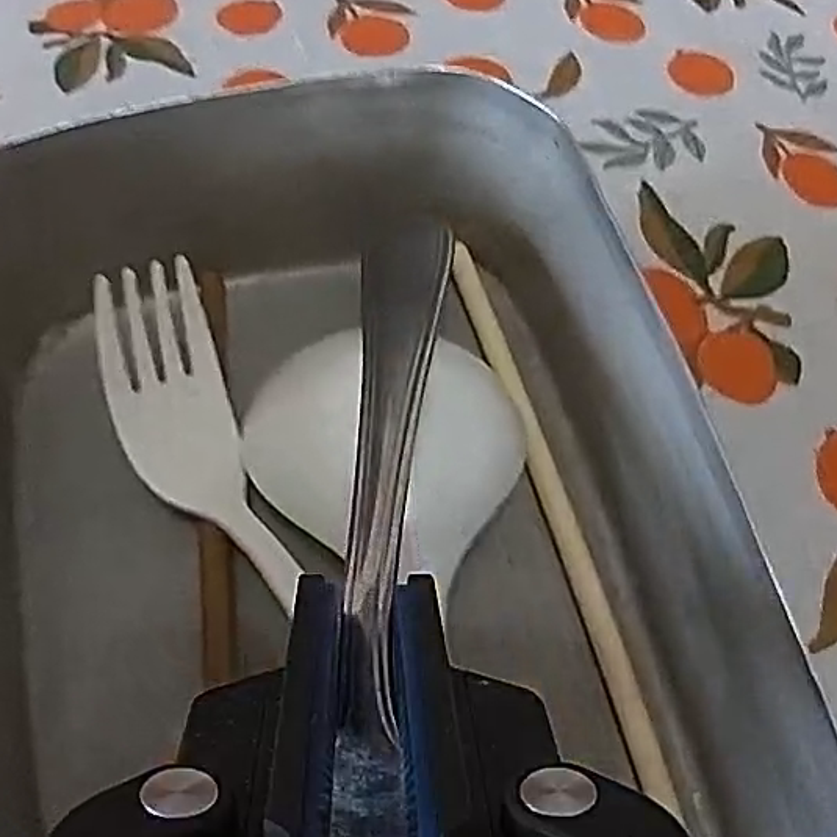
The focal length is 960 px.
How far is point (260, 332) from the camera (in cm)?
21.2
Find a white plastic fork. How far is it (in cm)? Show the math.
Position in the image: (168, 384)
Endpoints: (131, 464), (238, 426)
Size in pixels = sqrt((238 - 131)^2 + (464 - 426)^2) = 114 px
True size: about 2.2 cm
Depth = focal length * true size / size in pixels = 960 * 2.2 / 114 = 18.5 cm
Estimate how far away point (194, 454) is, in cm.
17.7
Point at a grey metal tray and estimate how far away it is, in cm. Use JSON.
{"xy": [621, 274], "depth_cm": 16.1}
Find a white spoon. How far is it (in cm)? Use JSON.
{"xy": [449, 446], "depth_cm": 18.1}
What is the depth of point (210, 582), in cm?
17.8
